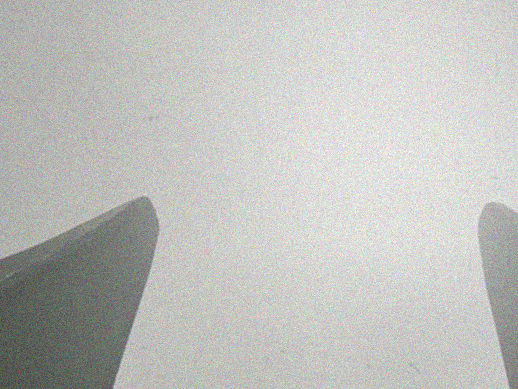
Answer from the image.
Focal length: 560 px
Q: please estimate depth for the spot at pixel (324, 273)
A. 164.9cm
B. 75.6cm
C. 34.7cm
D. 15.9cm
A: C
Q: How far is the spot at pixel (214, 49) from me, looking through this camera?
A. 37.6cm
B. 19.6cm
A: A
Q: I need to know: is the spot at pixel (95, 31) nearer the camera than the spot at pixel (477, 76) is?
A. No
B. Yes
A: A
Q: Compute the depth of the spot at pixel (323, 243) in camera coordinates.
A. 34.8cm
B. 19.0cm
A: A
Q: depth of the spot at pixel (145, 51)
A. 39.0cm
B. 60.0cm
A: A
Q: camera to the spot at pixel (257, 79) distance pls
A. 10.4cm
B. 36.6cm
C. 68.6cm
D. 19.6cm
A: B
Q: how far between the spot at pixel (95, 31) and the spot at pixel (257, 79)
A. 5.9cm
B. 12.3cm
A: B
